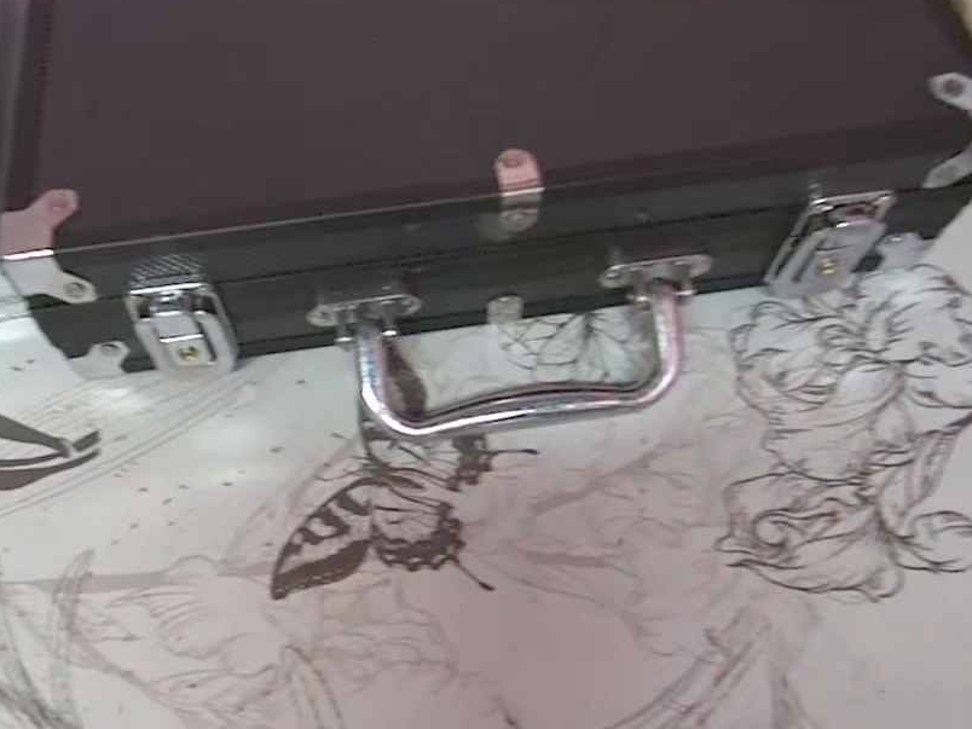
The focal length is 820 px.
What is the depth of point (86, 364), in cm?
27.6
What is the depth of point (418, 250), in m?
0.25
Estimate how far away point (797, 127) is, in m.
0.24
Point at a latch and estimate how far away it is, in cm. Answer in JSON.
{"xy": [183, 329], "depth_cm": 25.2}
